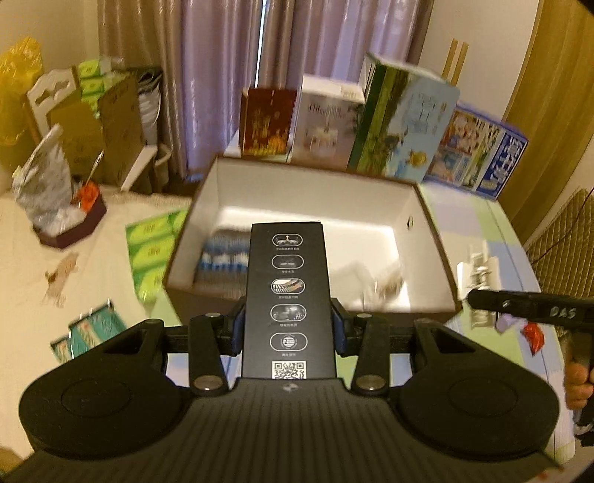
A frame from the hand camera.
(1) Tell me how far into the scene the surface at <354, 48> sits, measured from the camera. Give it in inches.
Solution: Looks like 44.9 inches.
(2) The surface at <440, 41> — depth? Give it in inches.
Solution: Roughly 34.5 inches from the viewpoint.
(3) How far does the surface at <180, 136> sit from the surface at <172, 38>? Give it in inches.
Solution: Estimated: 24.5 inches.
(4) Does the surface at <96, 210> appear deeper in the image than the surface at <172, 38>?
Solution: No.
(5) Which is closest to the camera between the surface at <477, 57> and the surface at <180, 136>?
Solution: The surface at <477, 57> is closer to the camera.
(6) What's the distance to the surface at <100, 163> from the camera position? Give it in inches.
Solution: I'd estimate 33.6 inches.
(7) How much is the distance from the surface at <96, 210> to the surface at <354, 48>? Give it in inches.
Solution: They're about 53.4 inches apart.
